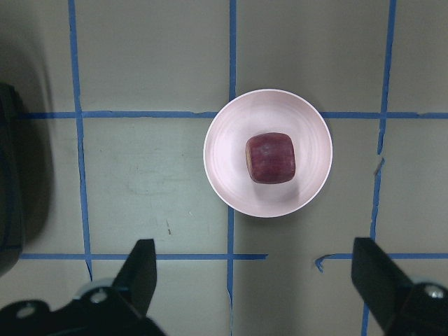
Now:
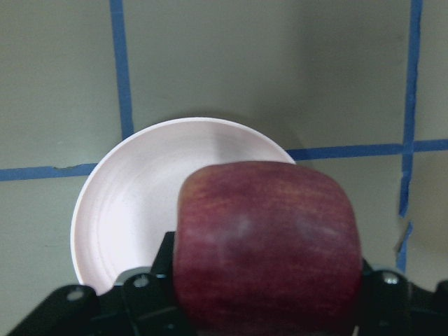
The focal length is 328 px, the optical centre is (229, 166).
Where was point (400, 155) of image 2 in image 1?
[379, 119]
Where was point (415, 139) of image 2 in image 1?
[387, 111]
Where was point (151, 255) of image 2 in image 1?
[238, 164]
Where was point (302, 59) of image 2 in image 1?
[328, 63]
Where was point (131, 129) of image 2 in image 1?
[234, 95]
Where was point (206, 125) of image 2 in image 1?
[277, 93]
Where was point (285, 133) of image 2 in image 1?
[316, 102]
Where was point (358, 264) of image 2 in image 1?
on the gripper
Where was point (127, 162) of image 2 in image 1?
[233, 111]
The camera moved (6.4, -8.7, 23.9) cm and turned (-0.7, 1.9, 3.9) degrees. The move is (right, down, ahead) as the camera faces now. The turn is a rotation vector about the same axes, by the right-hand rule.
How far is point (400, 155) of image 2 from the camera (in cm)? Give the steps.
Match in image 1: (379, 119)
Lens distortion: small
Without the rotation = (379, 119) rotated by (0.7, -1.9, -3.9) degrees = (363, 106)
Shift in y = 106 - 155 = -49 px
Pixels from centre = 106 - 166 = -60 px
Depth = (focal length × move down - pixels from centre × move ahead) / shift = (328 × (-8.7) - (-60) × 23.9) / (-49) = (-2853.6 - (-1434)) / (-49) = -1419.6 / (-49) = 29.0 cm
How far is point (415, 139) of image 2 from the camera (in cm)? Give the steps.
Match in image 1: (387, 111)
Lens distortion: small
Without the rotation = (387, 111) rotated by (0.7, -1.9, -3.9) degrees = (370, 98)
Shift in x = 370 - 415 = -45 px
Pixels from centre = 370 - 229 = 141 px
Depth = (focal length × move right - pixels from centre × move ahead) / shift = (328 × 6.4 - 141 × 23.9) / (-45) = (2099.2 - 3369.9) / (-45) = -1270.7 / (-45) = 28.2 cm
